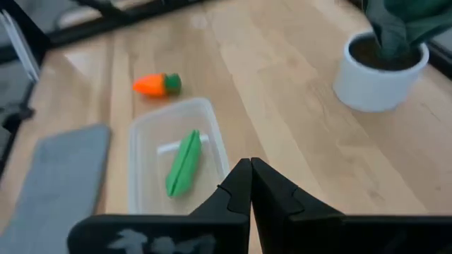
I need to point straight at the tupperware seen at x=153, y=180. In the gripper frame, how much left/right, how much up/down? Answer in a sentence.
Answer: It's 4.4 inches to the left and 4.8 inches down in the gripper's frame.
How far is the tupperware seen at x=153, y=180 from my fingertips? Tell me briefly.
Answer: Roughly 9.3 inches.
